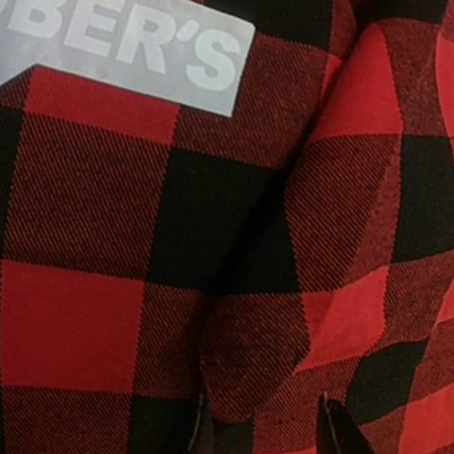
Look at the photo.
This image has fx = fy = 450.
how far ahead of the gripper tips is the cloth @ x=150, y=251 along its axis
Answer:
3.4 centimetres.
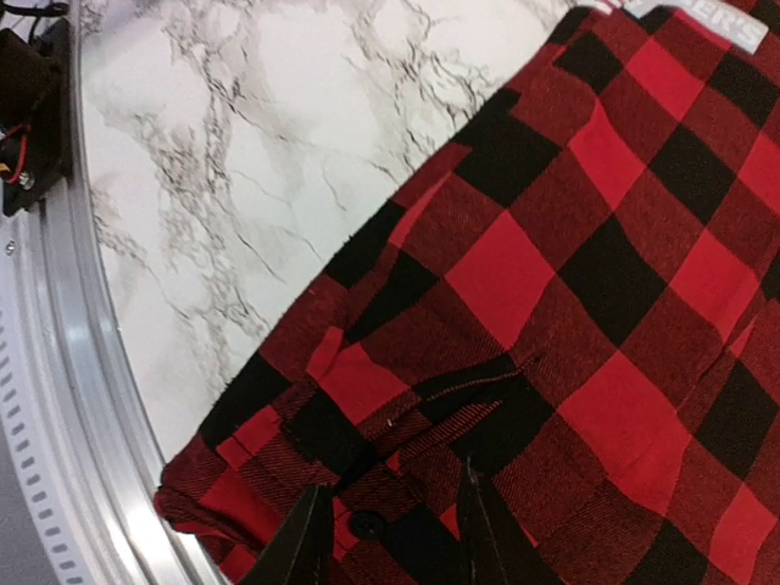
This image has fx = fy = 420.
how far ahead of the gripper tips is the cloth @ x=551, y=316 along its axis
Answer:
6.1 centimetres.
